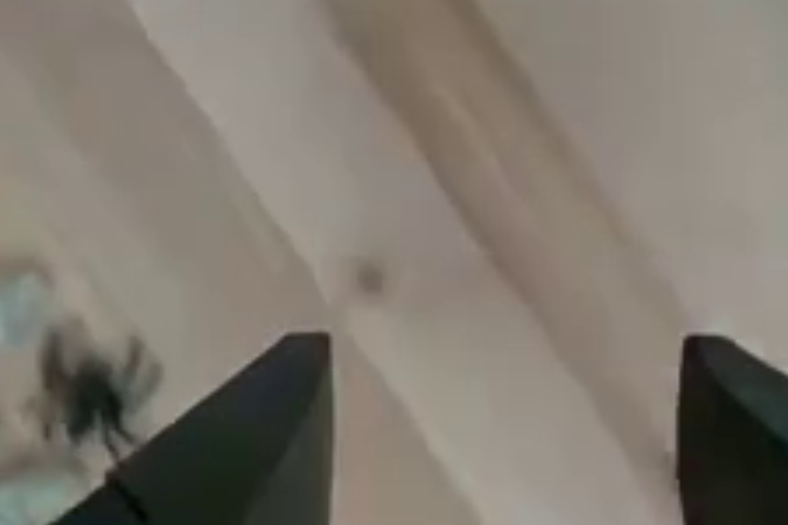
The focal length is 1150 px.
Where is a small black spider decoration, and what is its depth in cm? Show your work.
Location: (96, 390)
Endpoints: (43, 391), (145, 400)
Span in pixels = √((145 − 43)² + (400 − 391)²) = 102 px
Real span ≈ 2.2 cm
Distance from the camera = focal length × real span ÷ span in pixels = 1150 × 2.2 ÷ 102 = 24.8 cm
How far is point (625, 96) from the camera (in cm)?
19.9
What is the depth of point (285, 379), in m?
0.096
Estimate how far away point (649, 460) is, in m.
0.220
